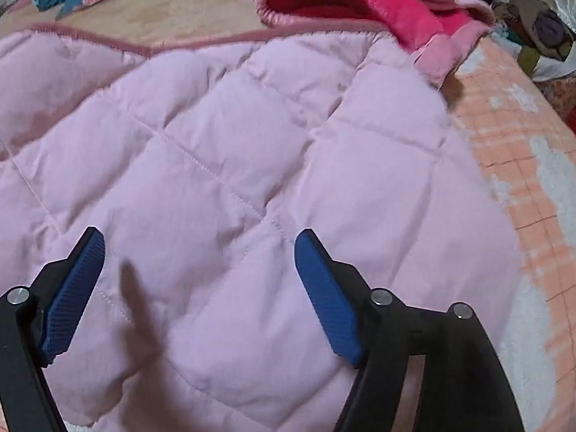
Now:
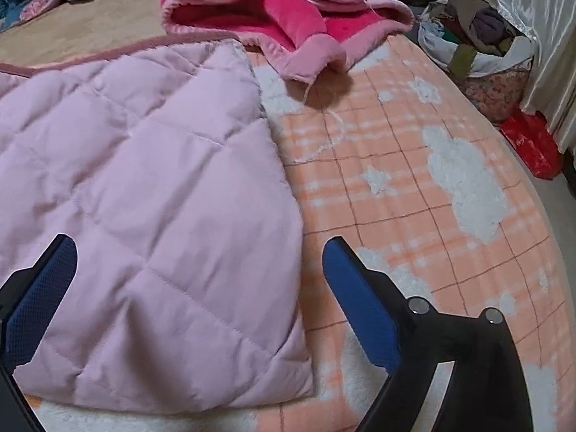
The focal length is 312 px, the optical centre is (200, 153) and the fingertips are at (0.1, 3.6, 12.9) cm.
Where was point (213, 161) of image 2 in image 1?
[435, 172]
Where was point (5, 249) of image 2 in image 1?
[173, 296]
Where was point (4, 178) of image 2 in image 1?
[156, 190]
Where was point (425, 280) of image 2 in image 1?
[542, 290]
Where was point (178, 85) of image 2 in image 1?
[349, 80]
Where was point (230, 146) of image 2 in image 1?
[446, 154]
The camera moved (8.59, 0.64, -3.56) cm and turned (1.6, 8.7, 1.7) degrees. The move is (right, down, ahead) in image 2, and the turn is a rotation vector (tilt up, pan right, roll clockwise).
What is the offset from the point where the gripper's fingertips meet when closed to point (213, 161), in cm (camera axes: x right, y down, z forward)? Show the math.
In image 1: (435, 172)
Lens distortion: too large to triangulate
Depth by eye ≈ 16.7 cm
Right of the camera = (x − centre x) × depth ÷ focal length = (213 − 200) × 16.7 ÷ 312 = 0.7 cm
Down from the camera = (y − centre y) × depth ÷ focal length = (161 − 153) × 16.7 ÷ 312 = 0.4 cm
From the fingertips = (right, down, depth) − fingertips = (0.7, 0.4, 16.7) − (0.1, 3.6, 12.9) = (0.6, -3.2, 3.8) cm
Between the fingers? no
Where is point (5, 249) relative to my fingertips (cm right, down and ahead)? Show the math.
In image 1: (173, 296)
Lens distortion: too large to triangulate
Depth by eye ≈ 15.0 cm
Right of the camera ≈ -11.4 cm
Down from the camera ≈ 5.6 cm
From the fingertips = (right, down, depth) − fingertips = (-11.4, 5.6, 15.0) − (0.1, 3.6, 12.9) = (-11.5, 2.0, 2.1) cm
Between the fingers? no
